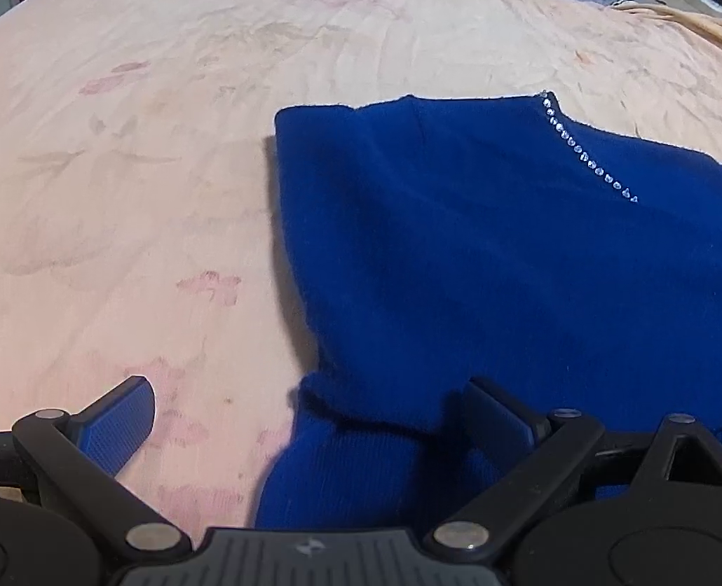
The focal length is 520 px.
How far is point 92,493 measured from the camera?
0.07 m

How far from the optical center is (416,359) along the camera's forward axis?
16.5 cm

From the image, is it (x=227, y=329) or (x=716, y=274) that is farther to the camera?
(x=716, y=274)

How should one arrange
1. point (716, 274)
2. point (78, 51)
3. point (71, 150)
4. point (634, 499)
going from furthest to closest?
point (78, 51)
point (71, 150)
point (716, 274)
point (634, 499)

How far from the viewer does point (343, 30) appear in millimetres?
363

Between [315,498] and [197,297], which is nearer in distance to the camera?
[315,498]

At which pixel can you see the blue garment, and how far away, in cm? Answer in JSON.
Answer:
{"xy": [559, 268], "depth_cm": 20.1}

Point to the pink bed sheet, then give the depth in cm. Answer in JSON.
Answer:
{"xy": [48, 156], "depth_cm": 23.6}

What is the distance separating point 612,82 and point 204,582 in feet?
1.38

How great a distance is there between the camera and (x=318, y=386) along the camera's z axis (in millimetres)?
158

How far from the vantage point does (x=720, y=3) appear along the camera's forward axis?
80.0 centimetres

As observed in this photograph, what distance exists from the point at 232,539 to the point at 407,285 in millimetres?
131

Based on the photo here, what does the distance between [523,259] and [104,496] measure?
0.17m

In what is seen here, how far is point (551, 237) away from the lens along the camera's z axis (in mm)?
213

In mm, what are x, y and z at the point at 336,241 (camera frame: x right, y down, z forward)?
(-9, -19, 195)

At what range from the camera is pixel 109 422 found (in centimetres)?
10.9

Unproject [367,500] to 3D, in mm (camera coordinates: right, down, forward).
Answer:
(3, 59, 141)

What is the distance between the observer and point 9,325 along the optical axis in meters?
0.17

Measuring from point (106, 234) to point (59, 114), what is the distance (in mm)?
122
